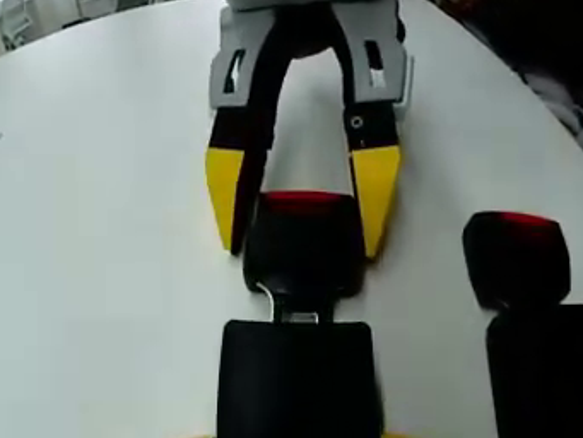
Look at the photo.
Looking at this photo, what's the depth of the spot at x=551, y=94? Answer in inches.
I'd estimate 24.5in.
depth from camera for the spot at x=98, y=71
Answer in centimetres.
36.1cm or so.
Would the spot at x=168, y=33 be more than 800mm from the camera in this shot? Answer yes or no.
No.
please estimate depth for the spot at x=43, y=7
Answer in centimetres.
About 304.7cm from the camera.
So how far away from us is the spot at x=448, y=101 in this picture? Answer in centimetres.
27.6cm from the camera.
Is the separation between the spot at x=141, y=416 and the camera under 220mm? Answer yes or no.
Yes.
